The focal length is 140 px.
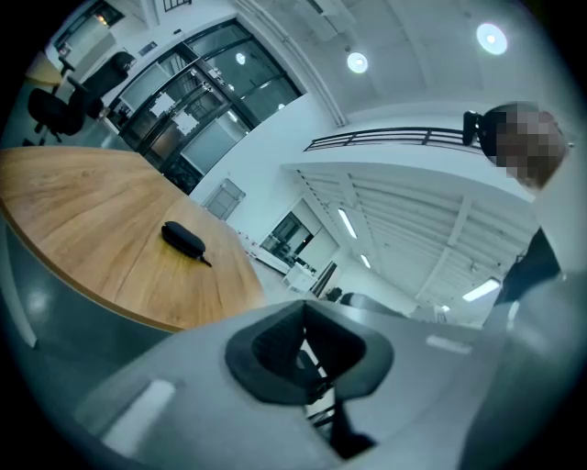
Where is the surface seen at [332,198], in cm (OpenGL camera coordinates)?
(84.9, 86.5, -337.9)

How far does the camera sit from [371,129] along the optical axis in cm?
210.1

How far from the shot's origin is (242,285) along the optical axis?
0.50 meters

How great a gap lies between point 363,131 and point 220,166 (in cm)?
307.6

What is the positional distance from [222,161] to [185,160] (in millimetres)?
894

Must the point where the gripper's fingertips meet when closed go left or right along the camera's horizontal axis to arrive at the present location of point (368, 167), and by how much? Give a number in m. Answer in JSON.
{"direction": "right", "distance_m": 0.851}

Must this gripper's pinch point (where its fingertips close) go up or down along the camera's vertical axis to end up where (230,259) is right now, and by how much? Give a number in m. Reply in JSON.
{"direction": "down", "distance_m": 0.070}

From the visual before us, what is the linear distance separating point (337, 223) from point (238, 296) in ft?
13.58

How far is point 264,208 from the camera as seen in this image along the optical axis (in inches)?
136.92

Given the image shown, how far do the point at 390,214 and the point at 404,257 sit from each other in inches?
51.06

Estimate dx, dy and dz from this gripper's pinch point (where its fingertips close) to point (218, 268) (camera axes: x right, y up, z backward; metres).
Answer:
(-0.303, -0.078, -0.350)

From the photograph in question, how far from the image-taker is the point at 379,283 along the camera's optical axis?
4.37 metres

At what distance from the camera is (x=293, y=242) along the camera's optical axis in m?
4.71

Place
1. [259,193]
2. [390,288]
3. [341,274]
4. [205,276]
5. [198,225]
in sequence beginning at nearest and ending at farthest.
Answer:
[205,276], [198,225], [259,193], [390,288], [341,274]

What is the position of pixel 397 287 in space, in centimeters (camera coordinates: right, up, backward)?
(332.9, -185.4, -390.8)

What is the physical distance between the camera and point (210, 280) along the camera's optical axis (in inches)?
14.57

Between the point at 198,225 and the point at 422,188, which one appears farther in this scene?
the point at 422,188

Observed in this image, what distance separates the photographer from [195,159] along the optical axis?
2501mm

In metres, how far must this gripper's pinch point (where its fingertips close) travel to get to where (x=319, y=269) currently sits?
5.68

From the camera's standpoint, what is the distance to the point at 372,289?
14.345 feet

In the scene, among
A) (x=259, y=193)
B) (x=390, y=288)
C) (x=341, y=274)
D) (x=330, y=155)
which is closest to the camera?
(x=330, y=155)

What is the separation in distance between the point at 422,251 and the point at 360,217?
4.686ft

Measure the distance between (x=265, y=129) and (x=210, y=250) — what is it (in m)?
3.38

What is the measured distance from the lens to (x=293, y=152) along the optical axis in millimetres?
3267

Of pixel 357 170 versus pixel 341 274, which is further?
pixel 341 274

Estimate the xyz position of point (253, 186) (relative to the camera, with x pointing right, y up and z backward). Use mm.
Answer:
(-1086, 1111, -3141)

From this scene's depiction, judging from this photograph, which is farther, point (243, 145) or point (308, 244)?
point (308, 244)
